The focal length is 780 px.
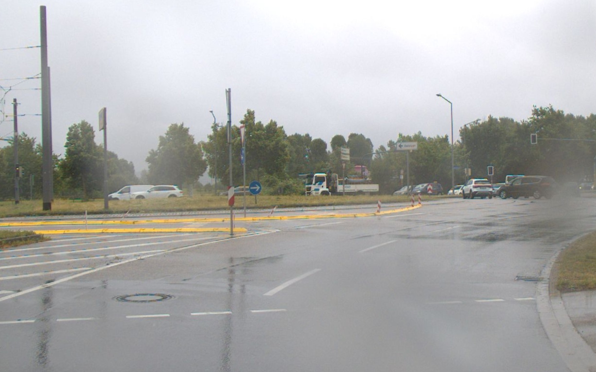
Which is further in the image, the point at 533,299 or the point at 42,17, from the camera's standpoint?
the point at 42,17

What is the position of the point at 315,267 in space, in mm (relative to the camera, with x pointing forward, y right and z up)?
(13775, 318, -1356)

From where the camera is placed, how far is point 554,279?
11.3 meters

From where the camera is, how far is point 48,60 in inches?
1392

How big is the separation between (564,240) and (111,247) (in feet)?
33.6

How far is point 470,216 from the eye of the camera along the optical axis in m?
28.2

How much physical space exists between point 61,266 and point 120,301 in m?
4.41

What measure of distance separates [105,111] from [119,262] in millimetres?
19674

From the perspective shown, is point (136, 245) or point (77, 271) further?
point (136, 245)

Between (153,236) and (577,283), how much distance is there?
12494 mm

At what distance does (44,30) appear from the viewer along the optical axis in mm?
35393

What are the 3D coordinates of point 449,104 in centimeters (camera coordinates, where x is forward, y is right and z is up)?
(4479, 876, 451)

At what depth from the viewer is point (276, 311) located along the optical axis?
9.10m

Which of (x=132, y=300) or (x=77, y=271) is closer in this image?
(x=132, y=300)

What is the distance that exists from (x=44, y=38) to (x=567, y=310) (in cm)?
3085

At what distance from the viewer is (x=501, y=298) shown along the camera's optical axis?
394 inches

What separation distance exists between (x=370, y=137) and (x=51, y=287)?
3585 centimetres

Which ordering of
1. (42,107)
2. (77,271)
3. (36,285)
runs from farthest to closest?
(42,107) → (77,271) → (36,285)

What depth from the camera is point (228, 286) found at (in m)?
21.0

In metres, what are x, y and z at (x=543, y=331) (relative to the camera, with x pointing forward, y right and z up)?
(7.90, 2.53, -1.43)

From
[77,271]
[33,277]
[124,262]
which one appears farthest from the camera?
[124,262]

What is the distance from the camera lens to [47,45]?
3536cm

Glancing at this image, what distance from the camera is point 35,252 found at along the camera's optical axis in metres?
16.7
